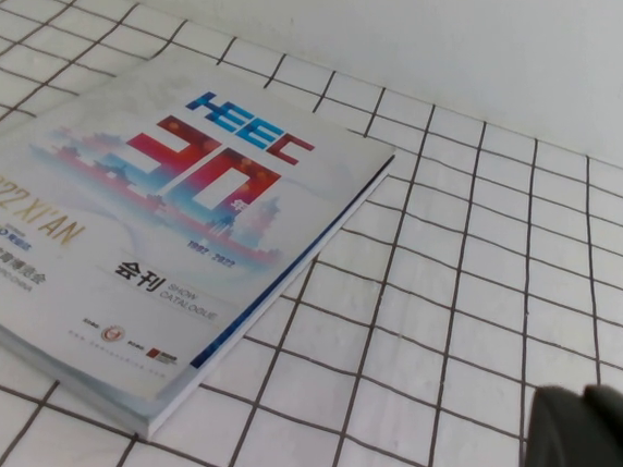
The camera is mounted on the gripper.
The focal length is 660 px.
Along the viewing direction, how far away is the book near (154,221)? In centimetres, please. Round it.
41 centimeters

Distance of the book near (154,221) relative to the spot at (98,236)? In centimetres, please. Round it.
4 centimeters

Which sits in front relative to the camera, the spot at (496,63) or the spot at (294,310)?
the spot at (294,310)

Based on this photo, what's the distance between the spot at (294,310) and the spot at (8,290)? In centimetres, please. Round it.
16 centimeters

